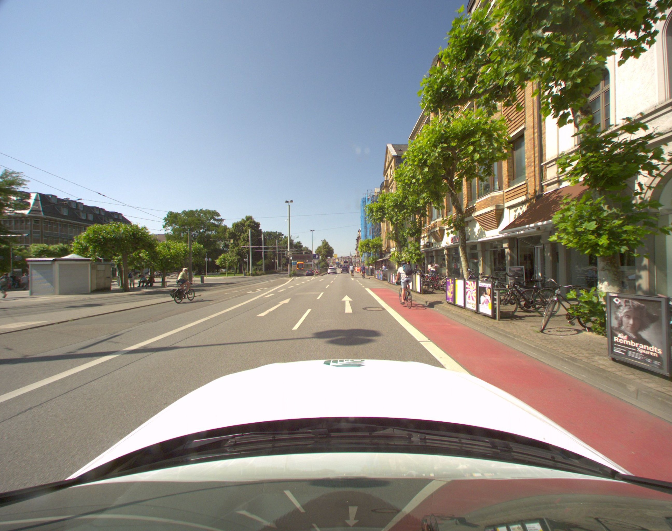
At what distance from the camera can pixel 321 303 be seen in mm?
11064

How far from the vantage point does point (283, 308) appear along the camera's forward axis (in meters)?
10.1

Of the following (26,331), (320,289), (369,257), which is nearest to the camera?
(26,331)

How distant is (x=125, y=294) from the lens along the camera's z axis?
65.3 ft

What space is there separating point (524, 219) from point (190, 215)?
8357 centimetres

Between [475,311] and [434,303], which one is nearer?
[475,311]

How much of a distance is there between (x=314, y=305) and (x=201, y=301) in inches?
306

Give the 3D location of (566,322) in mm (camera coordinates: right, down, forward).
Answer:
(5478, 1403, 6106)

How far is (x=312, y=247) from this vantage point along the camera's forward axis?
77.6 m

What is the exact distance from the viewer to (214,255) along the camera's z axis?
71.0 meters

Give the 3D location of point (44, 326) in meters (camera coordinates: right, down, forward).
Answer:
(-9.63, 2.01, 8.16)

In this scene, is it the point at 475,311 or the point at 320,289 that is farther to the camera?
the point at 320,289

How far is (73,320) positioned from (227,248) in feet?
233

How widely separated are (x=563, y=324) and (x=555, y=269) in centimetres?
556

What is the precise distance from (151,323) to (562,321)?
11914 millimetres

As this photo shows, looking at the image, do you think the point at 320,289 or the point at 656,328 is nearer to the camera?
the point at 656,328

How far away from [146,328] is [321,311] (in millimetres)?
5236

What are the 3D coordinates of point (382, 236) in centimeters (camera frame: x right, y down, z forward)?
(786, -511, 4776)

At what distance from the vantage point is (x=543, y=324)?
19.8 feet

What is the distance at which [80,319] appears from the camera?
934cm

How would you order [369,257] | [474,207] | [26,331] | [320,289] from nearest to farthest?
[26,331], [474,207], [320,289], [369,257]

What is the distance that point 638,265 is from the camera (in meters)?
7.14

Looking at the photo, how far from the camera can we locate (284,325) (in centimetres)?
694
